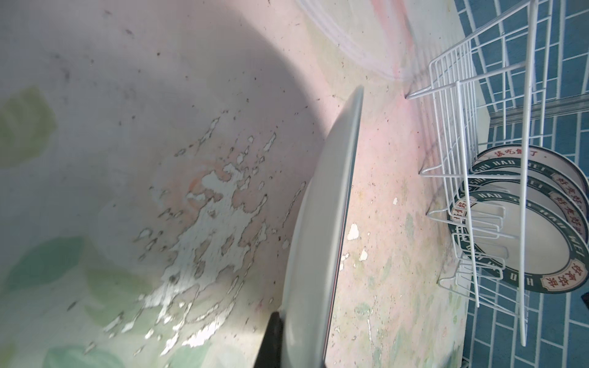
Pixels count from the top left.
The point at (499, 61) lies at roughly 20.4 inches from the camera.
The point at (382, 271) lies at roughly 10.7 inches from the camera.
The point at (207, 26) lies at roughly 4.9 inches from the camera.
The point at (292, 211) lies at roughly 6.8 inches from the camera.
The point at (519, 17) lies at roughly 16.7 inches from the camera.
